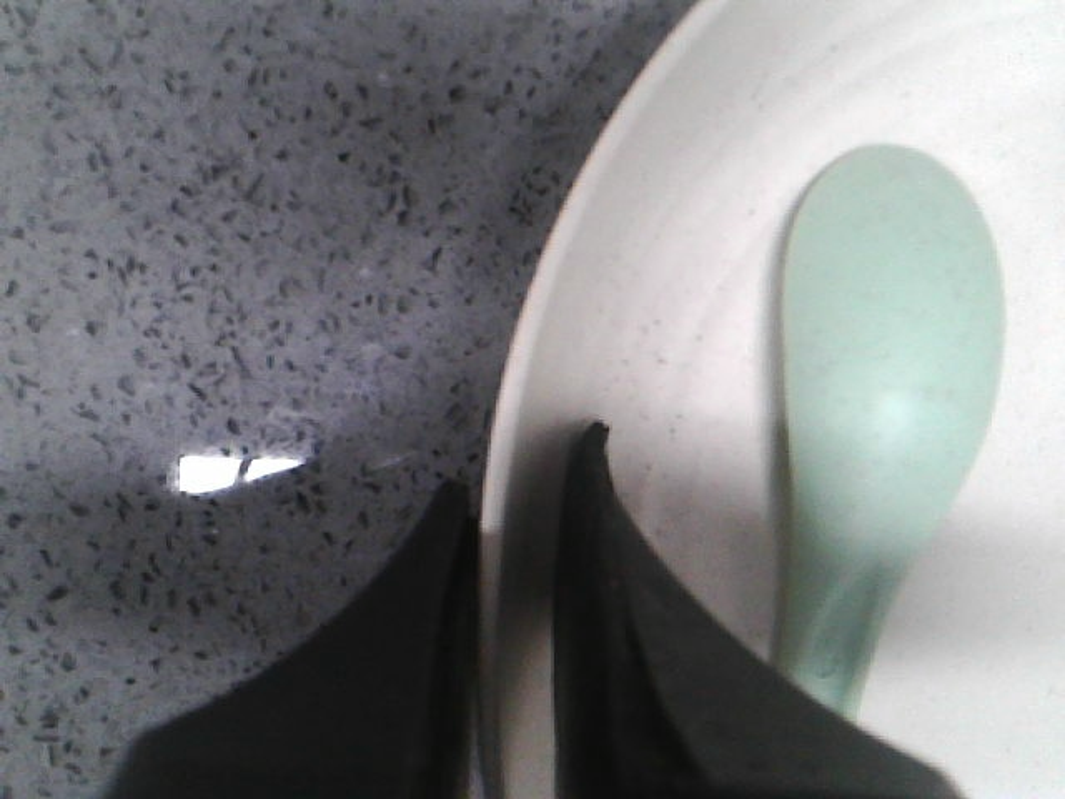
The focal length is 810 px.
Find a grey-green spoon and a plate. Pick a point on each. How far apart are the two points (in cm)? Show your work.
Grey-green spoon: at (892, 283), depth ≈ 13.6 cm
Plate: at (644, 337), depth ≈ 13.1 cm
Offset in the image plane ≈ 4.3 cm
Depth offset = 13.6 - 13.1 = 0.5 cm
Distance = sqrt(offset in the image plane^2 + depth offset^2) = sqrt(4.3^2 + 0.5^2) = 4.3 cm
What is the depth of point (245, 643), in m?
0.133
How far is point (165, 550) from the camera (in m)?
0.131
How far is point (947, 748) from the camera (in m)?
0.144
